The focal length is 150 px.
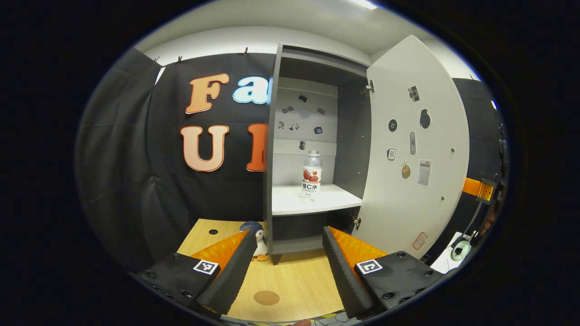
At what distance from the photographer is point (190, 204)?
813 mm

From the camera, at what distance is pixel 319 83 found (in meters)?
0.675

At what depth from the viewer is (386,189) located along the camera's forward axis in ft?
1.226

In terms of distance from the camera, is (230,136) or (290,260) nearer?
(290,260)

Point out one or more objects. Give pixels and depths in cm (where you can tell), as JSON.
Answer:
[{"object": "tabletop", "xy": [290, 280]}, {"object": "open cabinet", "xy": [312, 136], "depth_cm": 71.2}]

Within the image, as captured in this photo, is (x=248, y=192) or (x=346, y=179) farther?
(x=248, y=192)

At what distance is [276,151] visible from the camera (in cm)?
68.5

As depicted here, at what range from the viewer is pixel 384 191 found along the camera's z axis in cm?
38.5

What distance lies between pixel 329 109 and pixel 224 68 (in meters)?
0.799

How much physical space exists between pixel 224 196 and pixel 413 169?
0.960 m

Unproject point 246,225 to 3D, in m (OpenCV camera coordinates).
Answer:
(-0.165, 0.268, 0.503)

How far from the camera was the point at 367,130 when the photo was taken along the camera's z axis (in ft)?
1.608

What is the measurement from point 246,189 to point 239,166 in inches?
6.67

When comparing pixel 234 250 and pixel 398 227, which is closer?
pixel 234 250

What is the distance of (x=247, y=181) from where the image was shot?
2.813 feet

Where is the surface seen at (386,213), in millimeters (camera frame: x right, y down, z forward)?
(309, 173, 357)

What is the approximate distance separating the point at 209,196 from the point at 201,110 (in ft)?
2.077

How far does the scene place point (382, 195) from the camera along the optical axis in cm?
38.9
